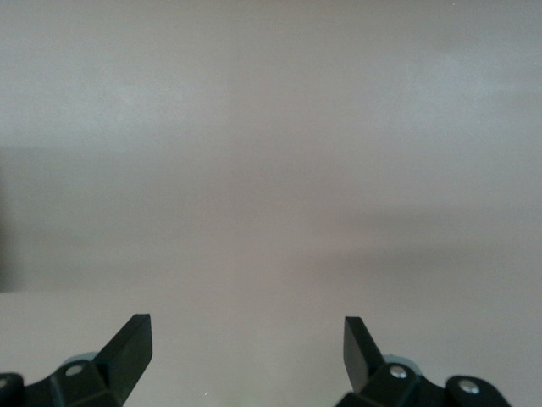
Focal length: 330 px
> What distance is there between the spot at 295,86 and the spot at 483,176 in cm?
36.5
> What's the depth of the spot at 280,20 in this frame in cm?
52.1
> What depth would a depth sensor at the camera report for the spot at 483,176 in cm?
57.1
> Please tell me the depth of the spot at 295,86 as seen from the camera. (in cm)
53.9
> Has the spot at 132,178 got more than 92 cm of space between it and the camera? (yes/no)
no
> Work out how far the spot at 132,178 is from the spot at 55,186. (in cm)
13.4
